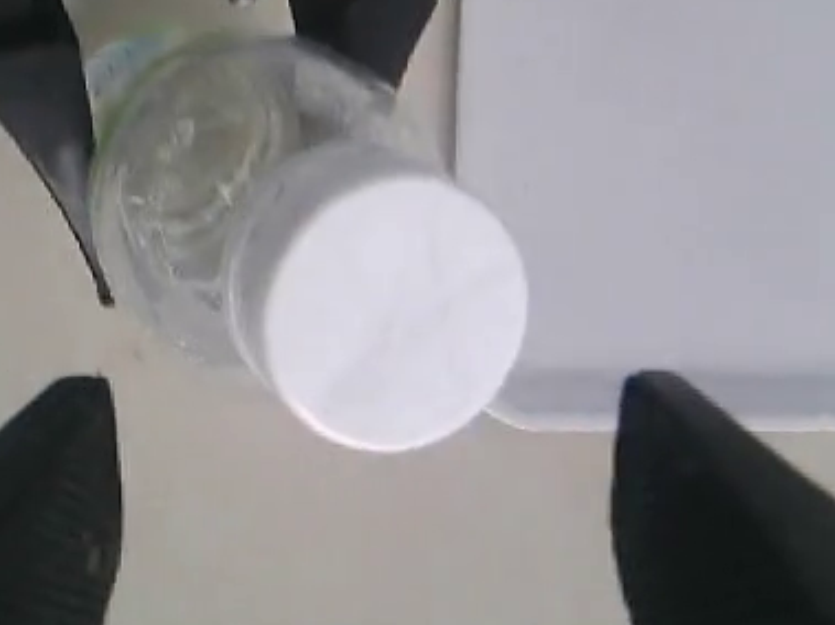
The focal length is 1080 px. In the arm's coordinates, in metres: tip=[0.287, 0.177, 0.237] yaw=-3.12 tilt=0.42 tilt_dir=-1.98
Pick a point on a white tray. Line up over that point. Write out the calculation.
White tray: pixel (697, 53)
Spot straight below the gripper: (326, 401)
Error right in the picture: about 0.184 m
Error up in the picture: about 0.080 m
Picture right, in the arm's axes = (cos(yaw), sin(yaw)) = (cos(-3.12), sin(-3.12)) = (-1.000, -0.022)
Picture up, in the arm's axes = (-sin(yaw), cos(yaw)) = (0.022, -1.000)
Move = error right * picture right + error up * picture up = 0.184 * (-1.000, -0.022) + 0.080 * (0.022, -1.000) = (-0.182, -0.084) m
Target = tip + move = (0.287, 0.177) + (-0.182, -0.084) = (0.105, 0.093) m
Distance to move = sqrt((-0.182)^2 + (-0.084)^2) = 0.200 m
Already lined up (within 0.02 m)? 0.200 >= 0.02, so no
